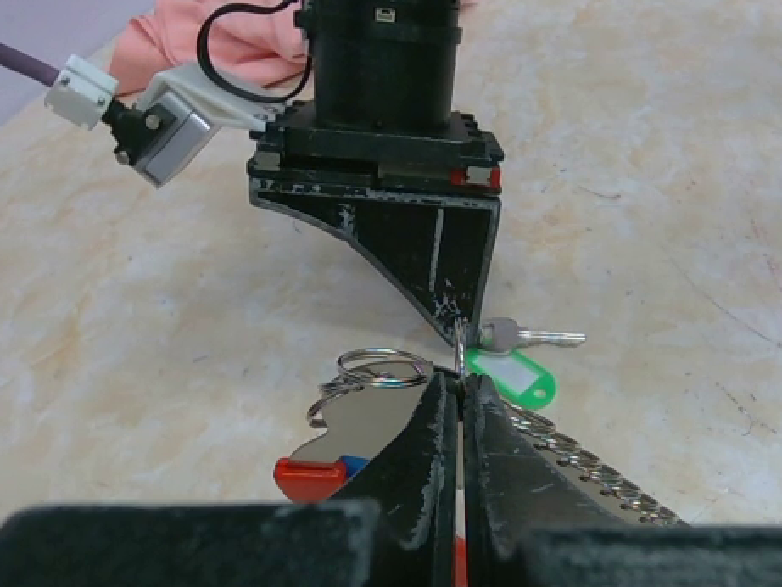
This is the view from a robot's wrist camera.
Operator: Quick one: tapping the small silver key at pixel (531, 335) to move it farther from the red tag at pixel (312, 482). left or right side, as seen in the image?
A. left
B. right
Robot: A. left
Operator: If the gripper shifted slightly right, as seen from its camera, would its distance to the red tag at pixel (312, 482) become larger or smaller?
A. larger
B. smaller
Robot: A. larger
